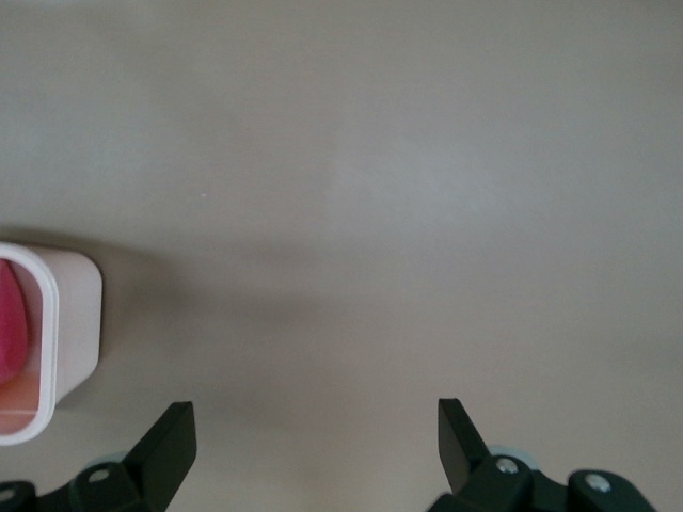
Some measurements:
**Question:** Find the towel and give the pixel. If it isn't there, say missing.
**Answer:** missing

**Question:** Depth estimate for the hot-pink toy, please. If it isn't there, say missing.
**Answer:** 522 mm.

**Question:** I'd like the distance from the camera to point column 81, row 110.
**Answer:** 559 mm.

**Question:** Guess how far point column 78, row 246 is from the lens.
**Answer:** 585 mm.

